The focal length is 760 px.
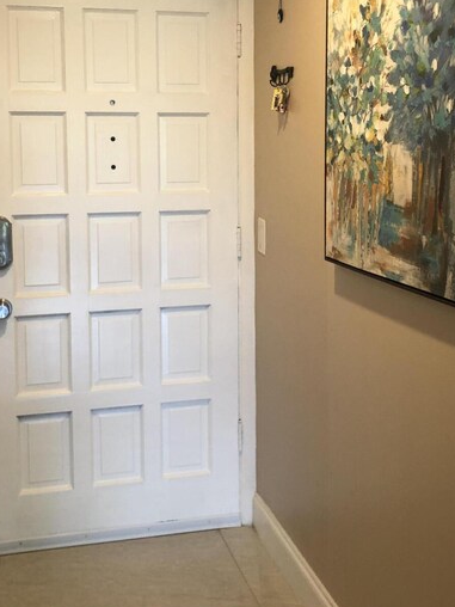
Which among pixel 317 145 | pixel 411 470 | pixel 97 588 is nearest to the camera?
pixel 411 470

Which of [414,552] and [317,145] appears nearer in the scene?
[414,552]

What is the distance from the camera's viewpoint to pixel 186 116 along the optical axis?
2755mm

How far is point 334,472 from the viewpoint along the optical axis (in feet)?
7.33

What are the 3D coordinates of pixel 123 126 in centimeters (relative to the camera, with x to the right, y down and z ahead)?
(-38, -64, 270)

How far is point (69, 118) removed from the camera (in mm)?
2634

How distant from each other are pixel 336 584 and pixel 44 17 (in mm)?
2070

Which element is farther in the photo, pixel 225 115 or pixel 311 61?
pixel 225 115

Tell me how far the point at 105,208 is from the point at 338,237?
103 centimetres

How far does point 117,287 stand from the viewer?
280 centimetres

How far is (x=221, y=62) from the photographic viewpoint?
2.75 m

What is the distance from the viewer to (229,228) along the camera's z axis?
2.87m

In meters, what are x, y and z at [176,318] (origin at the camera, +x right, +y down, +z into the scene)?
(-0.20, 0.05, 2.89)

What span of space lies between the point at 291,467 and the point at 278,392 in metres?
0.26

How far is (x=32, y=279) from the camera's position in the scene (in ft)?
8.91

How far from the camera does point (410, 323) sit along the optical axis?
5.74ft

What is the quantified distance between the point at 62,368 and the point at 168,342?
40 centimetres

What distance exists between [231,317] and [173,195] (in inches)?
20.5

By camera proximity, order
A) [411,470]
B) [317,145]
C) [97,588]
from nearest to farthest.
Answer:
[411,470]
[317,145]
[97,588]

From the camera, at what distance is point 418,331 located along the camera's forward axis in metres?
1.71

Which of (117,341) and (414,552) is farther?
(117,341)

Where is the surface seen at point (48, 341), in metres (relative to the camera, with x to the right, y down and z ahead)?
(-0.65, 0.13, 2.77)

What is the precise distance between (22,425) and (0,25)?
4.69ft
